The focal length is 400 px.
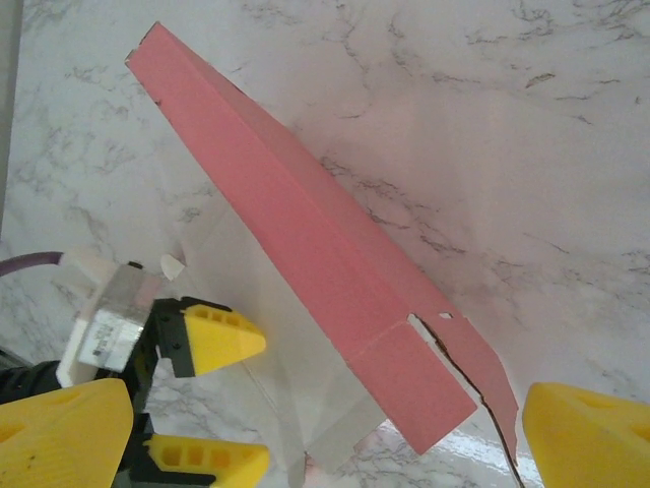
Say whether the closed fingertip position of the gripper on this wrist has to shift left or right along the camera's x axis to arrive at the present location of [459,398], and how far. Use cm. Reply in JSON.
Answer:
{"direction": "right", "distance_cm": 4.0}

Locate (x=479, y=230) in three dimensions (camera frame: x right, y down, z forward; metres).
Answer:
(0.093, -0.010, 0.239)

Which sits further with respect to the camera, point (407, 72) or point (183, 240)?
point (183, 240)

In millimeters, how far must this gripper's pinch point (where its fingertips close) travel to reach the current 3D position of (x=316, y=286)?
52

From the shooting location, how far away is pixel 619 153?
0.205 m

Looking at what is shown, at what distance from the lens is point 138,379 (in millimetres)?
244

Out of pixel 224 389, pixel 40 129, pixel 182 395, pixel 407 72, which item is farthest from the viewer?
pixel 40 129

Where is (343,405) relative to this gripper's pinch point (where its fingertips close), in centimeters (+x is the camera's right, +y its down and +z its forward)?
(1.3, 7.5, 18.7)

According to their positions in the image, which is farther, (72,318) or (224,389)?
(72,318)

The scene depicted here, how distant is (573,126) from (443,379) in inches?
6.82

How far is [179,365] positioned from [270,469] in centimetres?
10.8

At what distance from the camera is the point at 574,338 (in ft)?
0.694

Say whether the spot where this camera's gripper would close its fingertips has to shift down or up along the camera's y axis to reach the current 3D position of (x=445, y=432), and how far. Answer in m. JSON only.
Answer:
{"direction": "down", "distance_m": 0.019}

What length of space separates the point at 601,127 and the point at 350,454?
25.3 cm

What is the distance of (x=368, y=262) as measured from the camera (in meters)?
0.136

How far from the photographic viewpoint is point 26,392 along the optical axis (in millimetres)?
224

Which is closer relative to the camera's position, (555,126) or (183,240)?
(555,126)

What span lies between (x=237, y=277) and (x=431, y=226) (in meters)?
0.169

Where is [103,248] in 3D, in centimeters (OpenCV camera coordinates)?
(-24.8, 0.1, 44.5)

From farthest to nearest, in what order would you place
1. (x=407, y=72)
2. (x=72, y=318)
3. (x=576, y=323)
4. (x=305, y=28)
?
(x=72, y=318), (x=305, y=28), (x=407, y=72), (x=576, y=323)

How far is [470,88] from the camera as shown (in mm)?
245

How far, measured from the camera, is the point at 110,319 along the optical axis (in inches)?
7.49

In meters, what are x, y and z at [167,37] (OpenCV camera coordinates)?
(-0.078, -0.104, 0.197)

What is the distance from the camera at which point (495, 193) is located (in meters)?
0.235

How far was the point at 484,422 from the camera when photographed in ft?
0.762

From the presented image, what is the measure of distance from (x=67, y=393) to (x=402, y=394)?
89 millimetres
